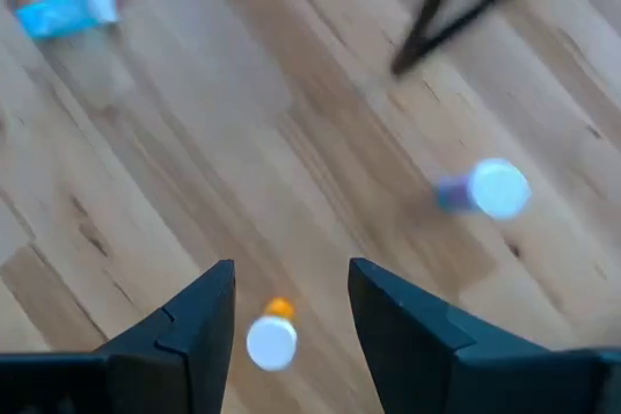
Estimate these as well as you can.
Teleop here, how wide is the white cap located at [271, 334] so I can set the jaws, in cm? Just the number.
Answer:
2.6
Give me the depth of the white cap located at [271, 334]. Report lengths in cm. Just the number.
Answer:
20.0
